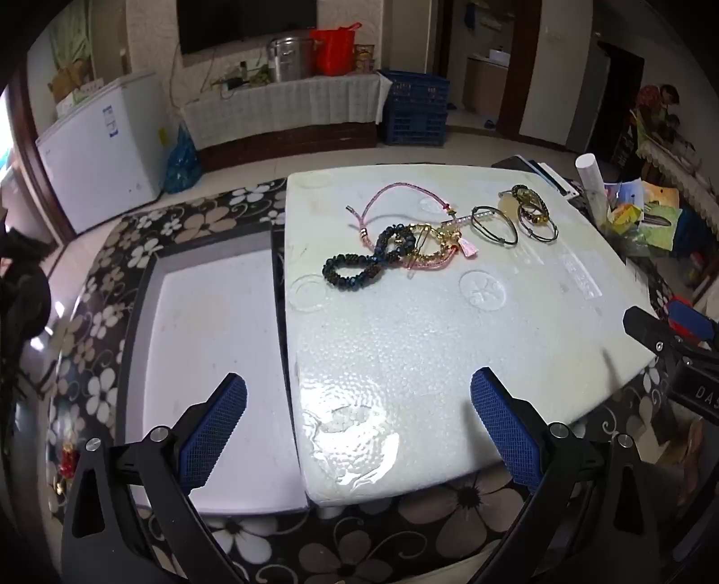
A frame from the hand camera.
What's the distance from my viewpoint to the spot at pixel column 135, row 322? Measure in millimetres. The camera is 223mm from the spot at pixel column 135, row 322.
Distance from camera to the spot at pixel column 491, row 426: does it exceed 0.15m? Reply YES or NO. NO
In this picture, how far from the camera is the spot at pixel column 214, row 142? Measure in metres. Depth: 1.290m.
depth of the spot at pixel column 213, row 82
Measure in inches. 48.1in, roughly.
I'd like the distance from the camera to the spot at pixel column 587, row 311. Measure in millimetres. Estimated at 161mm.
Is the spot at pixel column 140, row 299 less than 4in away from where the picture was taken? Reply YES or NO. NO
